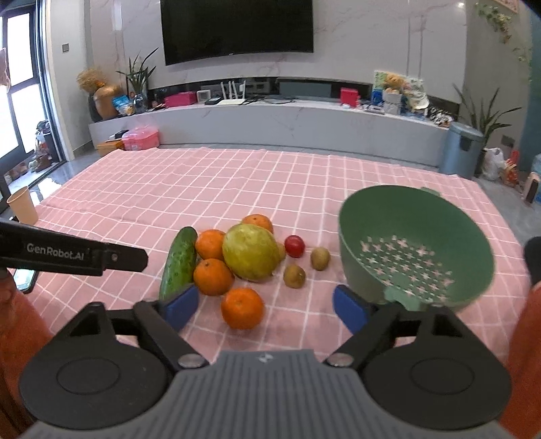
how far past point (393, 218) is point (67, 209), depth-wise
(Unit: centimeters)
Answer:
13.5 centimetres
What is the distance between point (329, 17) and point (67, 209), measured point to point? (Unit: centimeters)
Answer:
190.0 centimetres
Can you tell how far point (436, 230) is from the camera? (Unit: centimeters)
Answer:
29.3 centimetres
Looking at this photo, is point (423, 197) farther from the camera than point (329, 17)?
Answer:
nope
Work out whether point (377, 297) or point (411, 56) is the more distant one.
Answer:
point (411, 56)
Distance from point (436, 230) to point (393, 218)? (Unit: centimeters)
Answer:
6.7 centimetres
